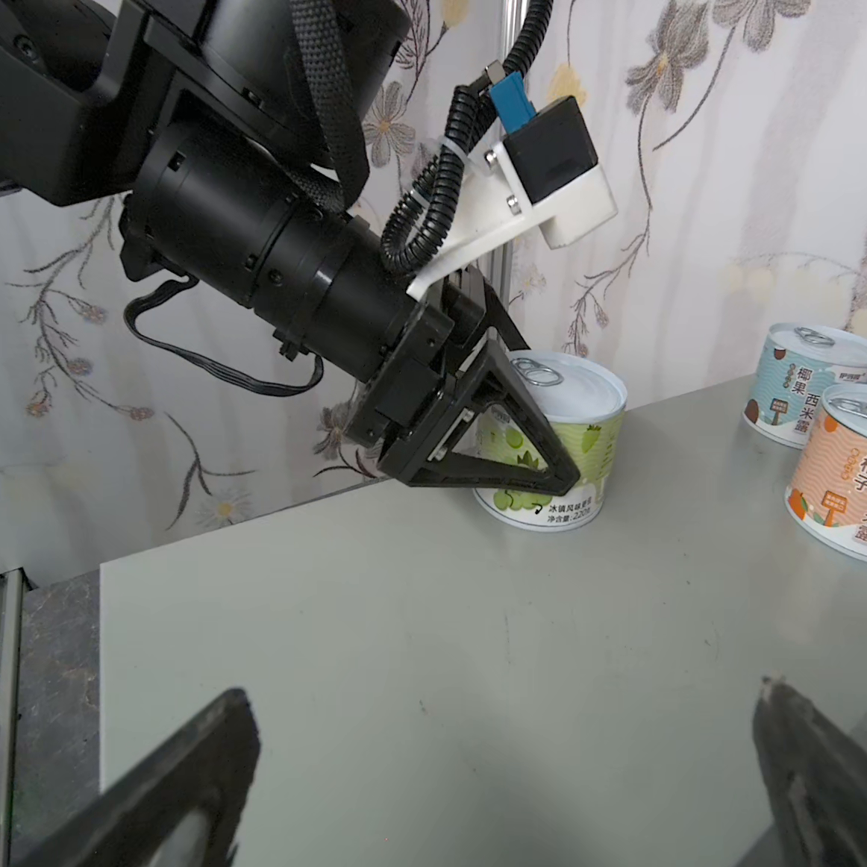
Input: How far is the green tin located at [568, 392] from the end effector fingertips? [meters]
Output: The gap from the gripper tips to the green tin located at [568, 392] is around 0.174 meters.
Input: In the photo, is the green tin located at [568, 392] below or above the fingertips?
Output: In the photo, the green tin located at [568, 392] is above the fingertips.
